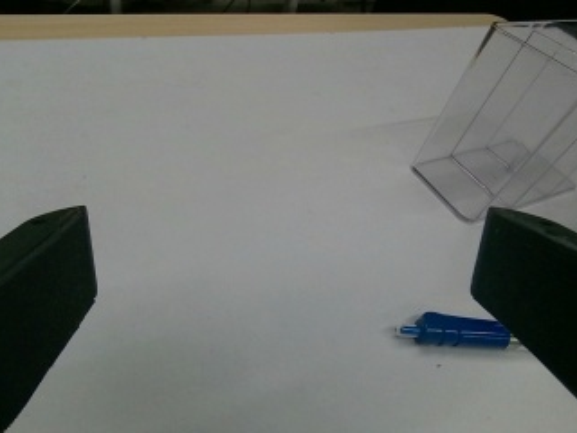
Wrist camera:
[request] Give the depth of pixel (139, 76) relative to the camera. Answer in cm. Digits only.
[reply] 29.8
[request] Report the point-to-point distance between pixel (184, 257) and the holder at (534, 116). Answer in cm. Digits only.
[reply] 19.5
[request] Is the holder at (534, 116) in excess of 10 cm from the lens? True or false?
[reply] True
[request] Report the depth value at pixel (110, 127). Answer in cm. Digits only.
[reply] 25.2
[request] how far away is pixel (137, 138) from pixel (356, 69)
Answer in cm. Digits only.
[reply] 22.6
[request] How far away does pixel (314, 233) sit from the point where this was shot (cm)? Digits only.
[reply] 22.8
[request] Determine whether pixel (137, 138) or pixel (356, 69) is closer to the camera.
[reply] pixel (137, 138)
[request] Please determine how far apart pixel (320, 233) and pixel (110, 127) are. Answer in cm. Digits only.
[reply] 15.5
